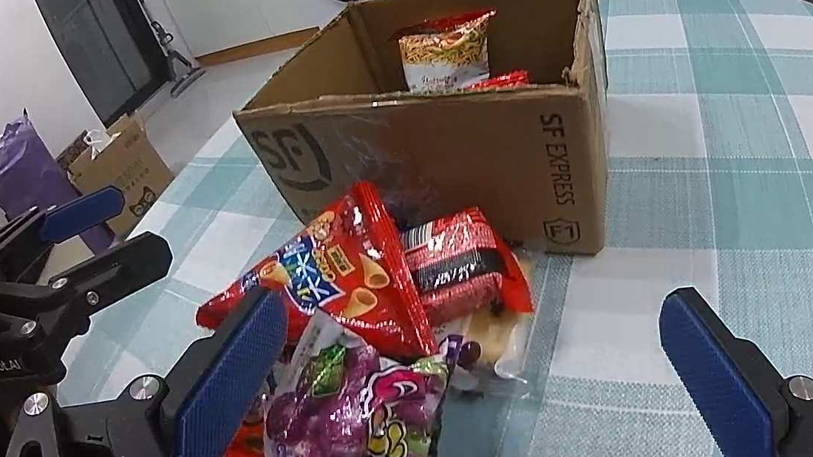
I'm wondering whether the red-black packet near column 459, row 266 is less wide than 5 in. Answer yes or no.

Yes

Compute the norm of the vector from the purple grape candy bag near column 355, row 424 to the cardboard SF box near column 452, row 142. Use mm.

130 mm

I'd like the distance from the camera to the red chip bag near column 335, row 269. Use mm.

195 mm

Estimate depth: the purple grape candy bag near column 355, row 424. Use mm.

143 mm

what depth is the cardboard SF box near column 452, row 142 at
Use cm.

21.1 cm

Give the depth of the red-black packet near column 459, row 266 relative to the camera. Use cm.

20.6 cm

